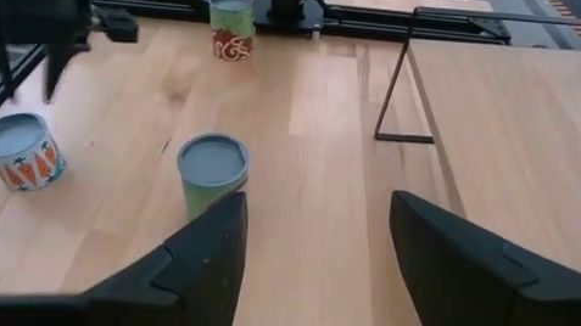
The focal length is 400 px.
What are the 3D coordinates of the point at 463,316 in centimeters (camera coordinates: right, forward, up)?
(3.2, 7.4, -2.9)

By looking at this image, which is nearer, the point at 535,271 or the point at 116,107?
the point at 535,271

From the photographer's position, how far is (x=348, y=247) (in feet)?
1.317

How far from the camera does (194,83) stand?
0.555 meters

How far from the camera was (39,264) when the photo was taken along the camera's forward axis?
1.208 feet

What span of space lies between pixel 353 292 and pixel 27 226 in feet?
1.073

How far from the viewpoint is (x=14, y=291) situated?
35.1 cm

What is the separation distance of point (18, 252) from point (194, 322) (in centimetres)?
40.0

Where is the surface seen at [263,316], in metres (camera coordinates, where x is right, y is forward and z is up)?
(-0.024, 0.352, -0.135)

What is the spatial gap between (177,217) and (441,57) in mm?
309

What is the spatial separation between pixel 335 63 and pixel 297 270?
1.140 ft

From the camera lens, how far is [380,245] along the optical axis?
1.332 feet

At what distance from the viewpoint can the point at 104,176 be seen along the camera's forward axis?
438 mm

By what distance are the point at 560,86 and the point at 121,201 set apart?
1.466 feet

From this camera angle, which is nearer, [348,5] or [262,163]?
[262,163]

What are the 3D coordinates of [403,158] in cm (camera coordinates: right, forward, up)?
(13.9, 48.6, 0.6)

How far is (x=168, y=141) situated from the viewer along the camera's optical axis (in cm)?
48.0

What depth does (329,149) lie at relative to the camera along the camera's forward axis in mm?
489

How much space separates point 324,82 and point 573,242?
38.9cm

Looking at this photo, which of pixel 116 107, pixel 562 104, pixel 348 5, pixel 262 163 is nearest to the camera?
pixel 562 104

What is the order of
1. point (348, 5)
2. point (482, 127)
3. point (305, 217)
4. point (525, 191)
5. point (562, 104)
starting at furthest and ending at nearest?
point (348, 5) > point (305, 217) > point (562, 104) > point (482, 127) > point (525, 191)

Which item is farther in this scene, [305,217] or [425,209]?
[305,217]

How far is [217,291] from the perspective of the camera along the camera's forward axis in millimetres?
75
